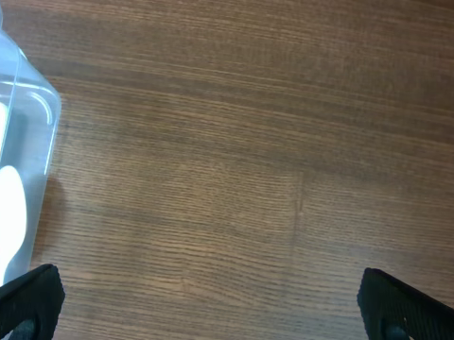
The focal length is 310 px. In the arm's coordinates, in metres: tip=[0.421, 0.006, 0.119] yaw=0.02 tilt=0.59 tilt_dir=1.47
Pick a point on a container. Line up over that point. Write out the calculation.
Container: at (3, 100)
Where the gripper would land: (195, 245)
Offset right in the image ≈ -0.145 m
Offset up in the image ≈ 0.104 m
Image right, in the arm's axes = (cos(yaw), sin(yaw)) = (cos(0.02), sin(0.02)) = (1.000, 0.020)
Image up, in the arm's axes = (-sin(yaw), cos(yaw)) = (-0.020, 1.000)
Move = offset right × image right + offset up × image up = -0.145 × (1.000, 0.020) + 0.104 × (-0.020, 1.000) = (-0.147, 0.101) m
Target = tip + move = (0.421, 0.006) + (-0.147, 0.101) = (0.274, 0.107) m
Distance to move = √((-0.147)² + 0.101²) = 0.178 m
Lined up before moving (within 0.02 m)? 0.178 ≥ 0.02, so no
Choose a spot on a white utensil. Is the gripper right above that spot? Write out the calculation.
White utensil: at (8, 208)
Where the gripper would land: (195, 245)
Offset right in the image ≈ -0.124 m
Offset up in the image ≈ 0.024 m
Image right, in the arm's axes = (cos(yaw), sin(yaw)) = (cos(0.02), sin(0.02)) = (1.000, 0.020)
Image up, in the arm's axes = (-sin(yaw), cos(yaw)) = (-0.020, 1.000)
Move = offset right × image right + offset up × image up = -0.124 × (1.000, 0.020) + 0.024 × (-0.020, 1.000) = (-0.124, 0.022) m
Target = tip + move = (0.421, 0.006) + (-0.124, 0.022) = (0.297, 0.028) m
Distance to move = √((-0.124)² + 0.022²) = 0.126 m
Lined up (within 0.02 m)? 0.126 ≥ 0.02, so no
